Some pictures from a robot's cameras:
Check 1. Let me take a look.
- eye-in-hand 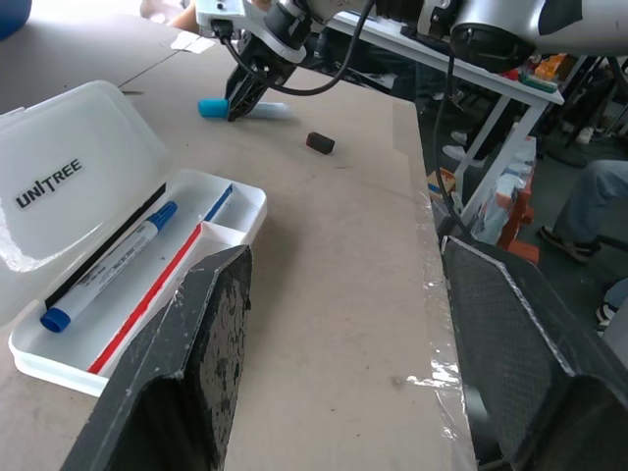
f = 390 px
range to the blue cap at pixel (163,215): 28 centimetres
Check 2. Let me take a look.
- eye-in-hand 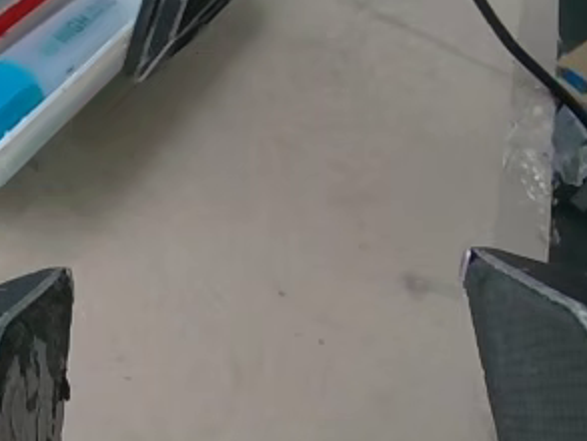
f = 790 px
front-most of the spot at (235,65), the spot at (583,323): the spot at (583,323)
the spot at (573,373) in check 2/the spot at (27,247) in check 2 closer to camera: the spot at (573,373) in check 2
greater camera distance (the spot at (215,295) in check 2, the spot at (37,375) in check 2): the spot at (215,295) in check 2
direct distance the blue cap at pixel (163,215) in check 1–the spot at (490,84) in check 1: 125 centimetres
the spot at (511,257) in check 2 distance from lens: 10 centimetres
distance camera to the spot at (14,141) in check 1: 21 centimetres
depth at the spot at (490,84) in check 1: 122 centimetres
